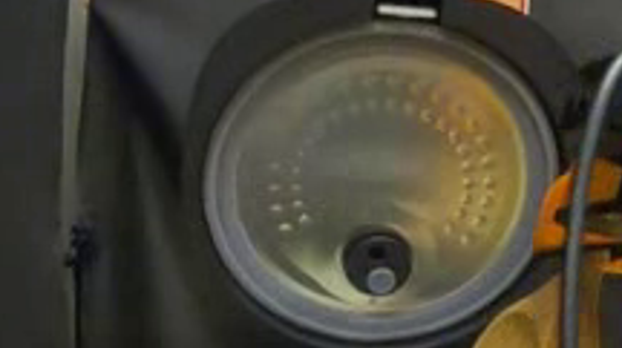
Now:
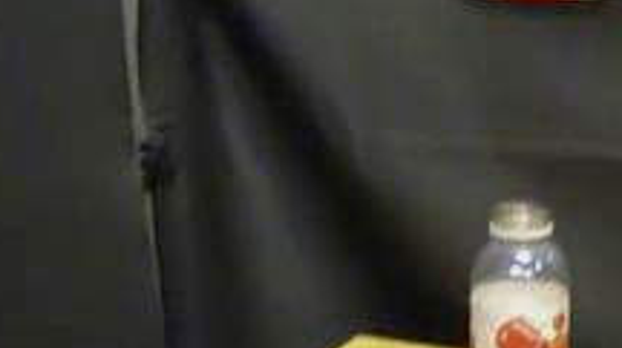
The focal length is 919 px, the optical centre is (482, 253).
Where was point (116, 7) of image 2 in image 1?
[60, 108]
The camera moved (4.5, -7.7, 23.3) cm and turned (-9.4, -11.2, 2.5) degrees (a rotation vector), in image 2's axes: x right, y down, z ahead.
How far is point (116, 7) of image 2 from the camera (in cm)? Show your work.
Match in image 1: (60, 108)
Lens distortion: too large to triangulate
Estimated depth ~ 86.6 cm
